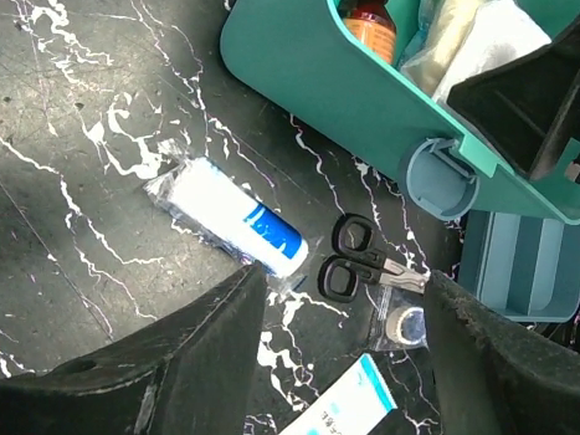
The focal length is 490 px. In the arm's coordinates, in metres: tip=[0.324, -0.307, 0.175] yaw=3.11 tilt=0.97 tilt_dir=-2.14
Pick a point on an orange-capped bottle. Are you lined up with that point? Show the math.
Orange-capped bottle: at (363, 5)
Going straight down, the gripper lands at: (179, 231)
Offset right in the picture ≈ 0.095 m
Offset up in the picture ≈ 0.132 m
Picture right, in the arm's axes = (cos(yaw), sin(yaw)) = (cos(3.11), sin(3.11)) = (-1.000, 0.032)
Picture up, in the arm's axes = (-sin(yaw), cos(yaw)) = (-0.032, -1.000)
Move = offset right × picture right + offset up × picture up = 0.095 × (-1.000, 0.032) + 0.132 × (-0.032, -1.000) = (-0.099, -0.129) m
New position = tip + move = (0.324, -0.307) + (-0.099, -0.129) = (0.225, -0.436) m
Distance to move = √((-0.099)² + (-0.129)²) = 0.163 m
Lined up (within 0.02 m)? 0.163 ≥ 0.02, so no
